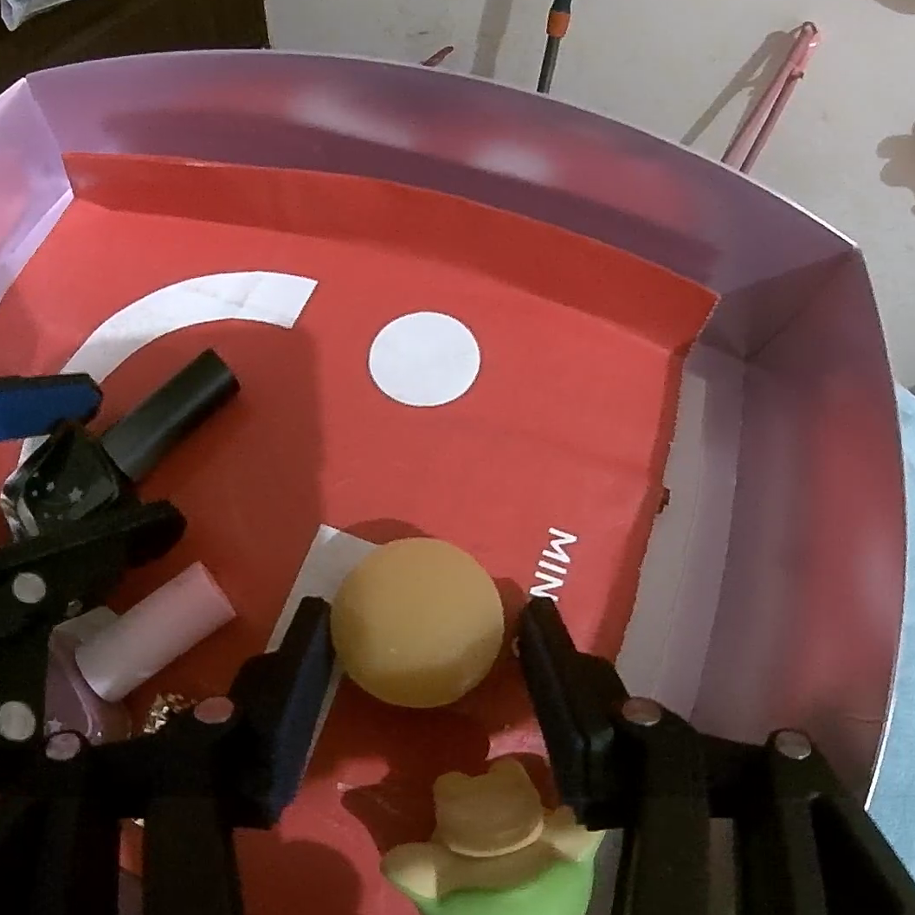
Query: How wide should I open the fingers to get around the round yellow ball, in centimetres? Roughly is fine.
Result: 4 cm.
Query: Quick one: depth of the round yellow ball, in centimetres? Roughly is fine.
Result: 11 cm.
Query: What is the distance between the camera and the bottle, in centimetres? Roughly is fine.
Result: 12 cm.
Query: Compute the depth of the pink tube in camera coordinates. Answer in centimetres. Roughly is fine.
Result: 11 cm.
